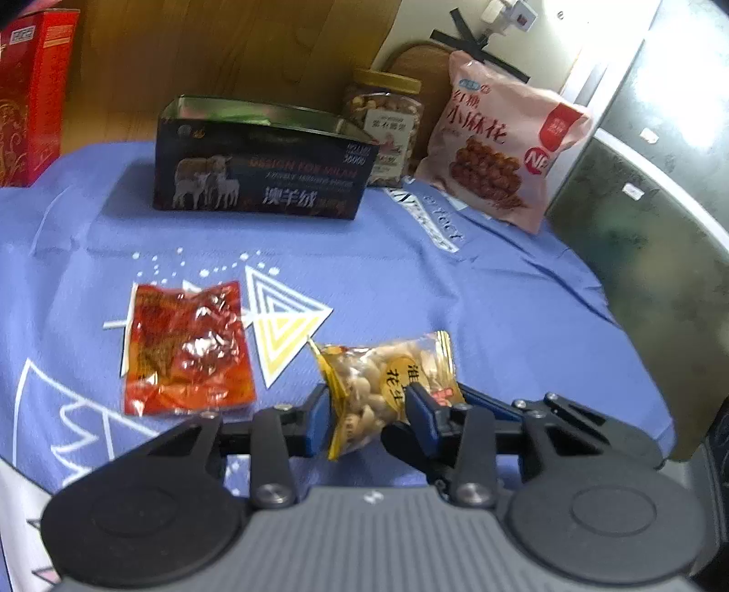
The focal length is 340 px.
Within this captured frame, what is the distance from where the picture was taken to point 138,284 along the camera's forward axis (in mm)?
178

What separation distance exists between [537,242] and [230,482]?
0.512m

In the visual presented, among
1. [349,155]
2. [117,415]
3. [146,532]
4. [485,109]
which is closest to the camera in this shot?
[146,532]

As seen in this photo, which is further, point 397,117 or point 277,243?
point 397,117

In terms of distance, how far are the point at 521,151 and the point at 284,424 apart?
47.2cm

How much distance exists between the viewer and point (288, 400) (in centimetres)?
17.0

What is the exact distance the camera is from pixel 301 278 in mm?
238

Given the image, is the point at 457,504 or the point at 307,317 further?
the point at 307,317

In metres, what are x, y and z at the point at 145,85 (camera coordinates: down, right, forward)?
(-0.285, -0.286, 0.279)

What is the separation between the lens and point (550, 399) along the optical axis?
172 mm

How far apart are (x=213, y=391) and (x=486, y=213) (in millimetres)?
452

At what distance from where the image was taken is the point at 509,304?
1.040 feet

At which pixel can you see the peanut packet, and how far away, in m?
[387, 378], 0.152 m

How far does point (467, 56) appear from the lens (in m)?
0.388

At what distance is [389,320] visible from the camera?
240mm

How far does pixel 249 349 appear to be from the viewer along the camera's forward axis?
0.182m

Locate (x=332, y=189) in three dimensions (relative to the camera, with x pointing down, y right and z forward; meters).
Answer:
(-0.115, -0.038, 0.300)

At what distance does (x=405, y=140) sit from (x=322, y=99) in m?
0.137
